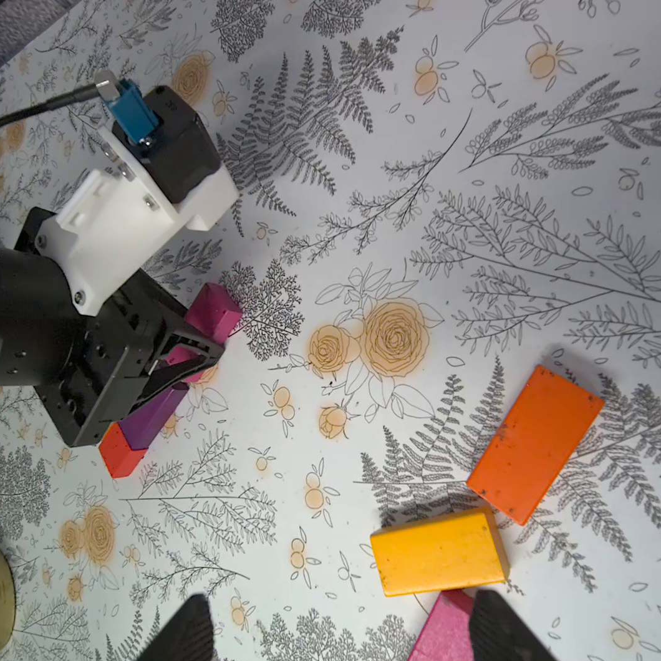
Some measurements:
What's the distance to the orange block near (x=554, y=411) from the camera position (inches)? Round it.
It's 7 in away.
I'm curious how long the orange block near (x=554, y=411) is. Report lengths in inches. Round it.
Approximately 2 in.
